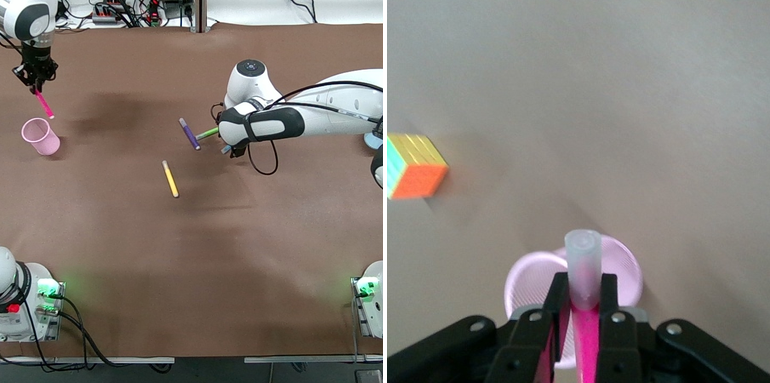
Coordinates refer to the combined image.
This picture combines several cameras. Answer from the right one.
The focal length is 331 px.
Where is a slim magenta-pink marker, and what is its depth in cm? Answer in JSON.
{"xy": [582, 314], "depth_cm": 15.5}
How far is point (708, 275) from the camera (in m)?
0.293
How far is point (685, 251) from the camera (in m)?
0.302
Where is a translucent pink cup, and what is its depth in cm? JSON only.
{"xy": [527, 280], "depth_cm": 29.2}
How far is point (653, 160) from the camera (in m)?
0.313
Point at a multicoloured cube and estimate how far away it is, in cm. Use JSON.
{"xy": [407, 166], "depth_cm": 39.7}
